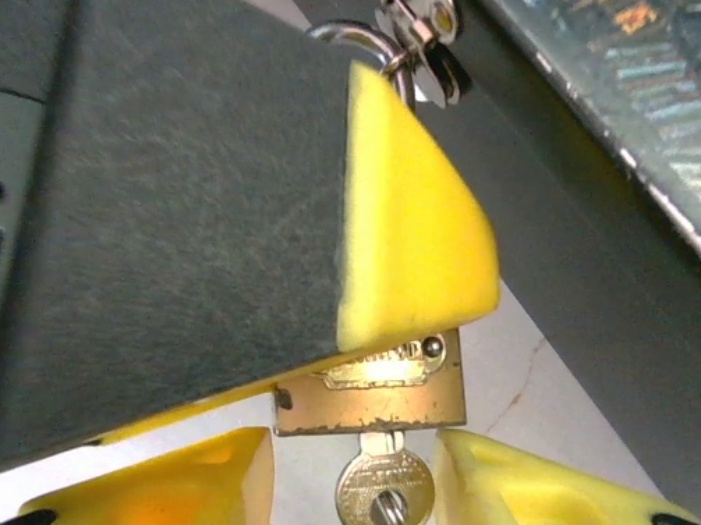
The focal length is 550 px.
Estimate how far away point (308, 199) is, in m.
0.059
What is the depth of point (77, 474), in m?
0.148
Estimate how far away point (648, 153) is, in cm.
6.8
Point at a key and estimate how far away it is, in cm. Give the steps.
Location: (383, 489)
Edges: (339, 481), (430, 507)
Apparent size = √((430 − 339)² + (507 − 481)²) = 95 px
Actual size ≈ 1.6 cm
Distance = focal length × actual size / apparent size = 550 × 1.6 / 95 = 9.3 cm
